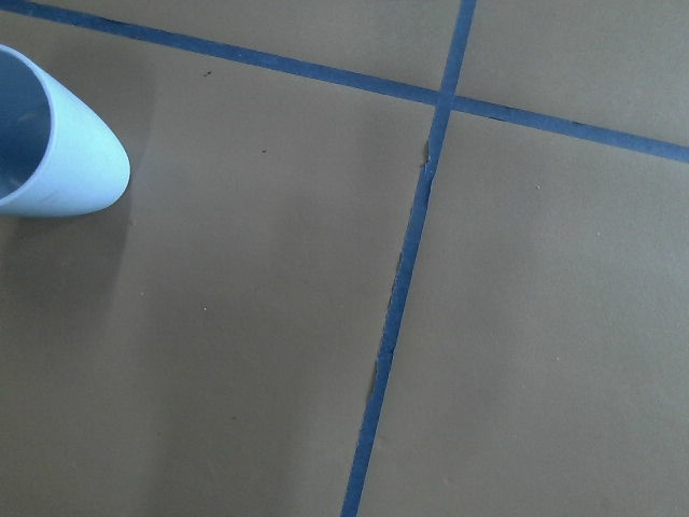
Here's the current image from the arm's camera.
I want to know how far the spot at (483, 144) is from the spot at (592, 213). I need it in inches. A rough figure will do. about 3 inches
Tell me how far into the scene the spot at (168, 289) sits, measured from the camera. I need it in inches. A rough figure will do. about 13 inches
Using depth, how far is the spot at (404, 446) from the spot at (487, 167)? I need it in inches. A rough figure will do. about 8 inches
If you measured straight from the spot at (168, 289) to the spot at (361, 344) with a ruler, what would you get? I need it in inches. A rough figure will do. about 5 inches
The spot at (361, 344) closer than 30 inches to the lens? yes
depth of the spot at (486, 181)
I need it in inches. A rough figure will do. about 13 inches
